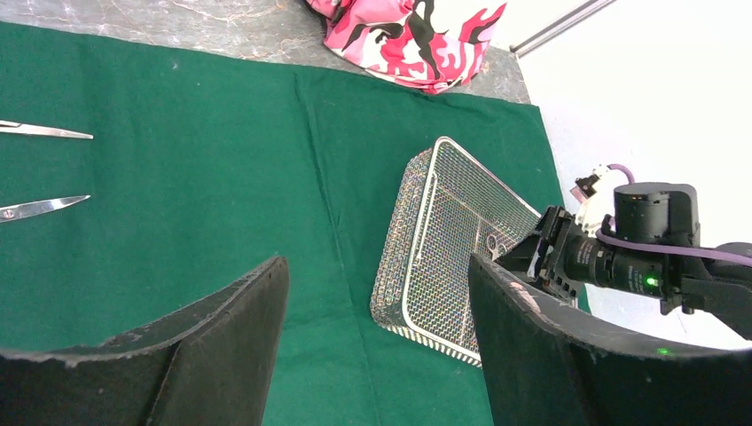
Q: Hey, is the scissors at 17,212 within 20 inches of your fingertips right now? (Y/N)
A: Y.
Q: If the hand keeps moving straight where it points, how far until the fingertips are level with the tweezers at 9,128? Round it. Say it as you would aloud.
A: Six inches.
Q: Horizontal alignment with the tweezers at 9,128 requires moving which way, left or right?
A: Left.
